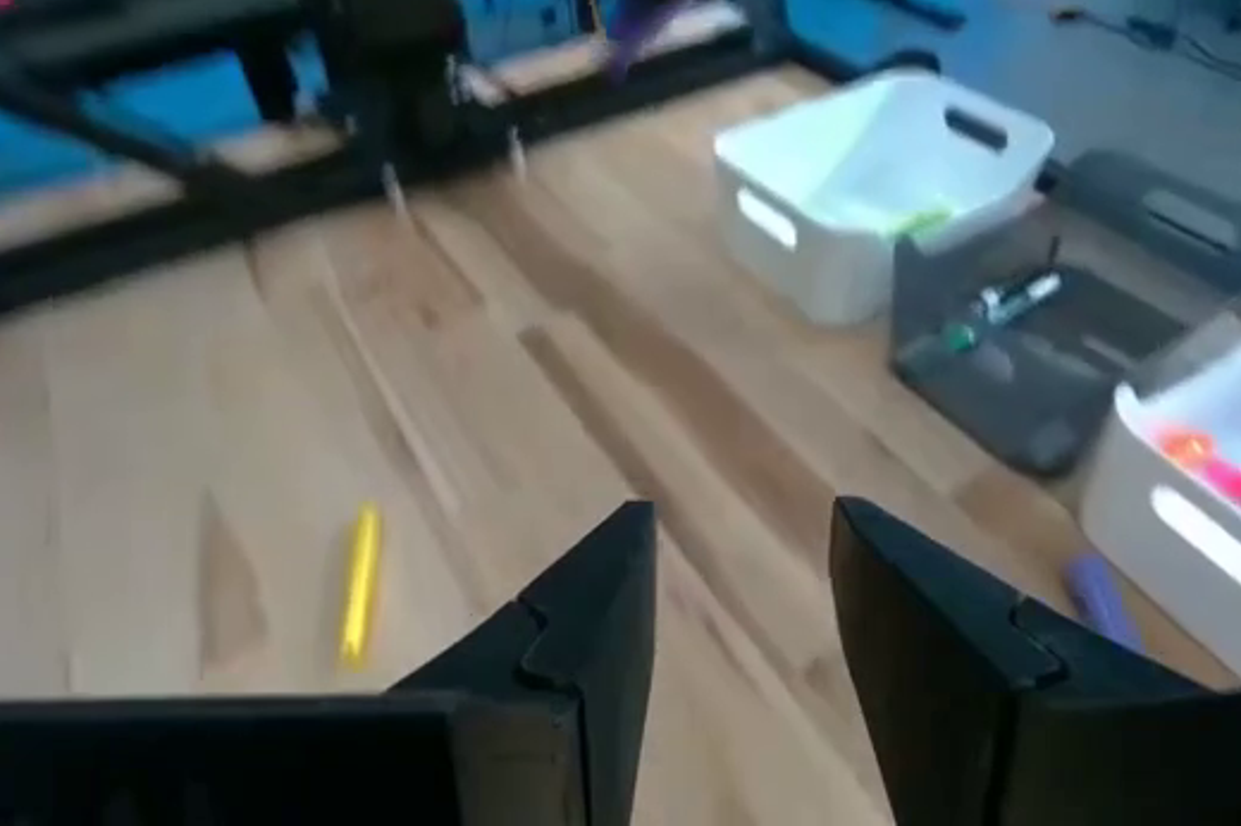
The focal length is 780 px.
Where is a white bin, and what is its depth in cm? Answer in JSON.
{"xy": [893, 156], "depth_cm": 59.9}
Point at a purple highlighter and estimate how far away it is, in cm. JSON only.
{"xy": [1089, 574], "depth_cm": 35.0}
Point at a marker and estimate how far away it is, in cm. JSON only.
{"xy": [368, 519], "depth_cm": 39.3}
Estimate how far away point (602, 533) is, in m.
0.09
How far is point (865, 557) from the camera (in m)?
0.09
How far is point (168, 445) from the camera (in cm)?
44.5
